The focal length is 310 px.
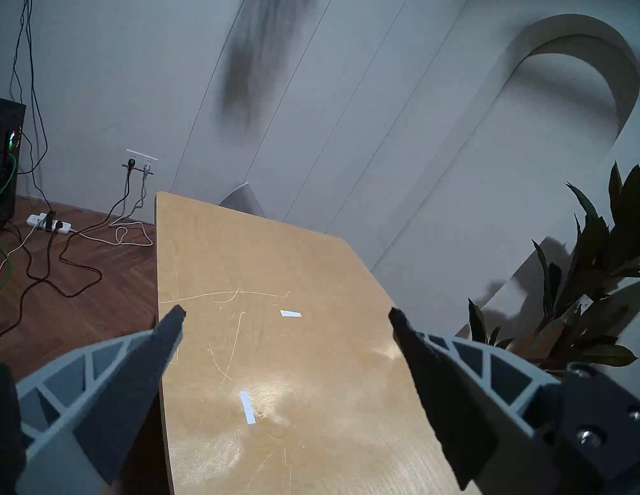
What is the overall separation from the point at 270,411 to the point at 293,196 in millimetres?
1819

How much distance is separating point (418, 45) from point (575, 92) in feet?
3.063

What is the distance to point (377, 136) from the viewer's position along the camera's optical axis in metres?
2.098

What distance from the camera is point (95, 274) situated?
126.3cm

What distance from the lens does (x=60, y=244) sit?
1276 millimetres

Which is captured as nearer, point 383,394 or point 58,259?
point 383,394

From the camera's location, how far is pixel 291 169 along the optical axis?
6.485 feet

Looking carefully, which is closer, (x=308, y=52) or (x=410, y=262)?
(x=308, y=52)

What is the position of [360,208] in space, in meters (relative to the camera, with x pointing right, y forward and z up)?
(0.295, 2.232, 0.282)

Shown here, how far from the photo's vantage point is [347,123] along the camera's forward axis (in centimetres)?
193.8

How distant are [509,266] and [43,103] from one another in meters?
2.441

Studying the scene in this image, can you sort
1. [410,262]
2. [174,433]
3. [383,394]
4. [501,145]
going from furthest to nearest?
1. [410,262]
2. [501,145]
3. [383,394]
4. [174,433]

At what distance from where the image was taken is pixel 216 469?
0.295m

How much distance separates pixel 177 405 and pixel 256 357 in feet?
0.457

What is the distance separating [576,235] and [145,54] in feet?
6.820

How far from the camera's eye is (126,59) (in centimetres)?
124.2

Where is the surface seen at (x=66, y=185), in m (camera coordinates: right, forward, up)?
(-1.364, 1.447, 0.335)

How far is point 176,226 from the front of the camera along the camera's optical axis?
1.998ft

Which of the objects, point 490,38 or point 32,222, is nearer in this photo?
point 32,222

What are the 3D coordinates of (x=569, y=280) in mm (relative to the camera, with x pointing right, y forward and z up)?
(912, 1059, -120)

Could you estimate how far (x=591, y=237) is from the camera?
37.86 inches

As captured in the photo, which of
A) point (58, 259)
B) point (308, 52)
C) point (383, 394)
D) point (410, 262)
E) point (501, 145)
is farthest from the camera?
point (410, 262)

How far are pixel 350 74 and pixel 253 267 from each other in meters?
1.564
